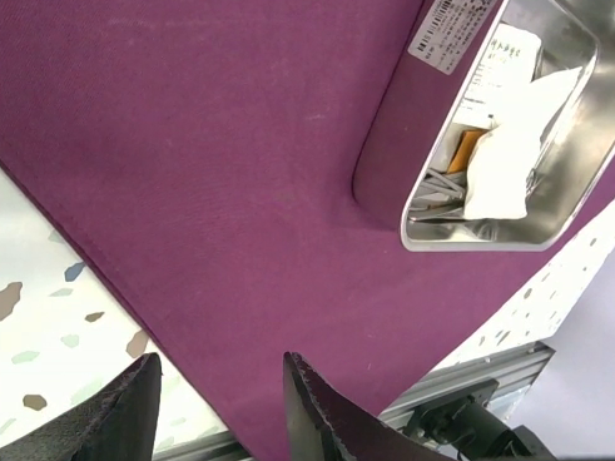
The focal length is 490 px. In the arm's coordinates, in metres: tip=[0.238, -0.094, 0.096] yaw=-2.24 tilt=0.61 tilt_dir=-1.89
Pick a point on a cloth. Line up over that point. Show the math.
Cloth: at (182, 115)
Going straight down, the gripper lands at: (115, 231)
Offset right in the image ≈ 0.034 m
Offset up in the image ≈ 0.042 m
Image right, in the arm's axes = (cos(yaw), sin(yaw)) = (cos(-2.24), sin(-2.24)) = (-0.620, -0.784)
Image up, in the arm's axes = (-sin(yaw), cos(yaw)) = (0.784, -0.620)
Move = offset right * image right + offset up * image up = 0.034 * (-0.620, -0.784) + 0.042 * (0.784, -0.620) = (0.012, -0.053) m
Goal = tip + move = (0.238, -0.094) + (0.012, -0.053) = (0.250, -0.147) m
Length of the move = sqrt(0.012^2 + (-0.053)^2) = 0.054 m
Lined up before the move (within 0.02 m)? 0.054 >= 0.02, so no
